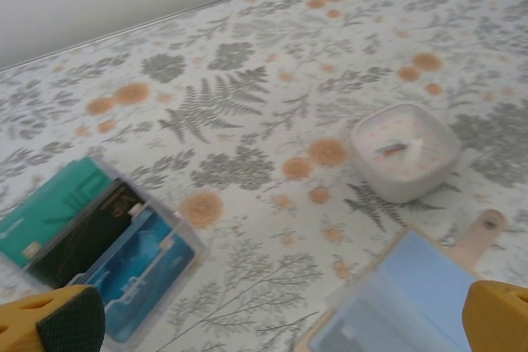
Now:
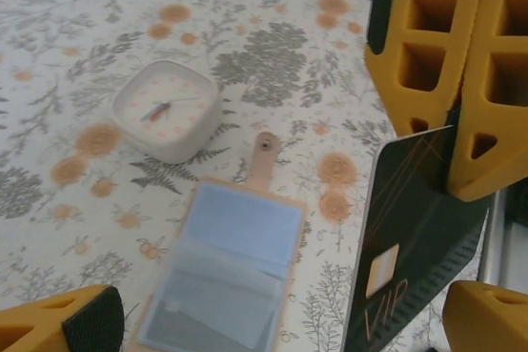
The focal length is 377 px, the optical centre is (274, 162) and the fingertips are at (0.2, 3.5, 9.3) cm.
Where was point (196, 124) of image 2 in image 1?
[425, 174]
